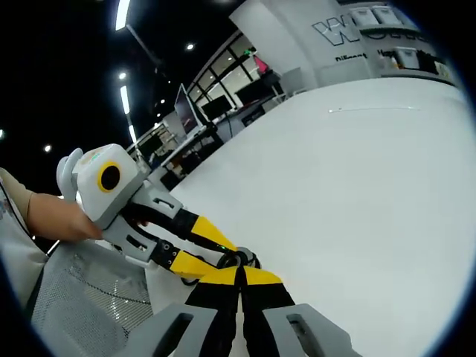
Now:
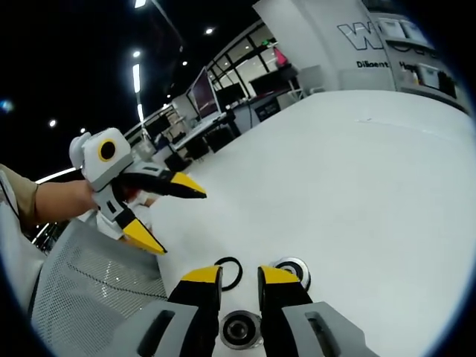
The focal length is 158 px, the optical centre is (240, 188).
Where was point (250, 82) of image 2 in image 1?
[236, 93]
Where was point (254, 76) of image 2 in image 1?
[239, 86]
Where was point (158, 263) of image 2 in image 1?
[144, 270]
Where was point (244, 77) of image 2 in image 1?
[230, 89]
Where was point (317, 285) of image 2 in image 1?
hidden
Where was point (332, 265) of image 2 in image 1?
[286, 254]
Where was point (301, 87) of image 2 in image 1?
[285, 91]
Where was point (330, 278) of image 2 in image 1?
[284, 268]
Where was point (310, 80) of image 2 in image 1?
[292, 83]
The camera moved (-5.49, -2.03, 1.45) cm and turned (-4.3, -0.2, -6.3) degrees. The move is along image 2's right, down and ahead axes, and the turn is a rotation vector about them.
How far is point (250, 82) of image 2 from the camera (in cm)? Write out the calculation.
Match in image 1: (236, 93)
Lens distortion: too large to triangulate
Depth ≈ 273.4 cm
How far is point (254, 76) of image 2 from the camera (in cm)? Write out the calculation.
Match in image 1: (239, 86)
Lens distortion: too large to triangulate
Depth ≈ 294.2 cm
